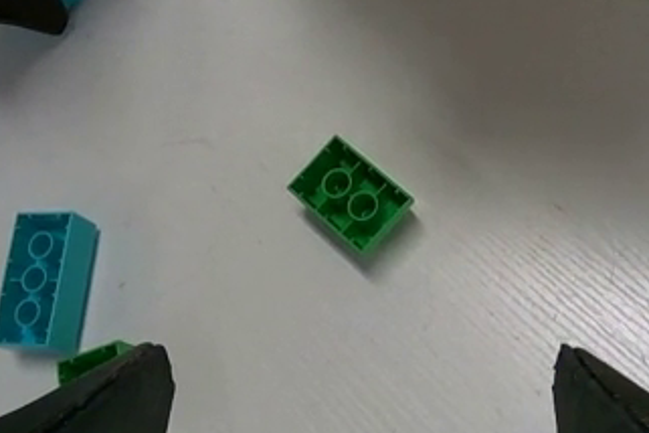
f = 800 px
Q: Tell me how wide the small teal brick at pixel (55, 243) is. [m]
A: About 0.038 meters
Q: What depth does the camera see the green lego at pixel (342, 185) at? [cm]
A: About 34.3 centimeters
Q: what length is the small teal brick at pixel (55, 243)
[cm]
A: About 6.5 centimeters
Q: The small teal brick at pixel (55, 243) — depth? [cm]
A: About 36.6 centimeters
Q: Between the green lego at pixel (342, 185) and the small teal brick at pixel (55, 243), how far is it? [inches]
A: About 5.5 inches
